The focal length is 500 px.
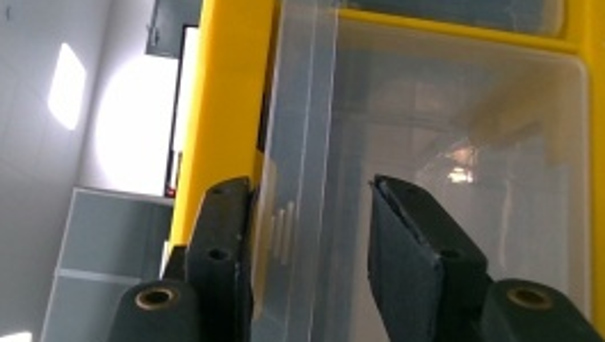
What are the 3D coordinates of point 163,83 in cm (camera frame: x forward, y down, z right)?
(399.2, -71.6, -114.1)

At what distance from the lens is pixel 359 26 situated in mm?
115

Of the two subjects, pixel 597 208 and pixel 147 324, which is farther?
pixel 597 208

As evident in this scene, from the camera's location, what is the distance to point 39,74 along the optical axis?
328.6cm

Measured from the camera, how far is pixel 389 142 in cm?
11.4

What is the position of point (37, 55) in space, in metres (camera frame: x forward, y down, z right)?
(3.246, -0.785, -1.799)

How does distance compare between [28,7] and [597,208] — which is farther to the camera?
[28,7]

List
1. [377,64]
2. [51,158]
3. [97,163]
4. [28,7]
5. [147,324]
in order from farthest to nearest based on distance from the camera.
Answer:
1. [97,163]
2. [51,158]
3. [28,7]
4. [377,64]
5. [147,324]

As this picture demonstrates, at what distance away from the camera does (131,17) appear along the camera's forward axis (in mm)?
4101

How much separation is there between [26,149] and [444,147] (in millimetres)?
3552

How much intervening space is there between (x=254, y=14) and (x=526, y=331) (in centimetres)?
9.0

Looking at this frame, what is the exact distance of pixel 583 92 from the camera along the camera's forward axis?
0.443 ft

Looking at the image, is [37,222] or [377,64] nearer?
[377,64]

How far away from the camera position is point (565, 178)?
114mm

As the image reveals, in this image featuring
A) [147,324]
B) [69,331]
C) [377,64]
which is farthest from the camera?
[69,331]

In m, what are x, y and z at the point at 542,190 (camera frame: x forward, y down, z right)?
(0.112, 0.004, 0.052)

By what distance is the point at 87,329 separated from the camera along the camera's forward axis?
6.591 feet

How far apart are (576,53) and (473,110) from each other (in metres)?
0.043

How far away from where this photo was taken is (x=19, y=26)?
3.045 meters

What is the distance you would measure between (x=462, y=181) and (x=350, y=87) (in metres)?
0.033

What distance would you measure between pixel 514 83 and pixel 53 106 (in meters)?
3.830

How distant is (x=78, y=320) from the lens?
2016 millimetres

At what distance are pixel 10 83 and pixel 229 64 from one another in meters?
3.421
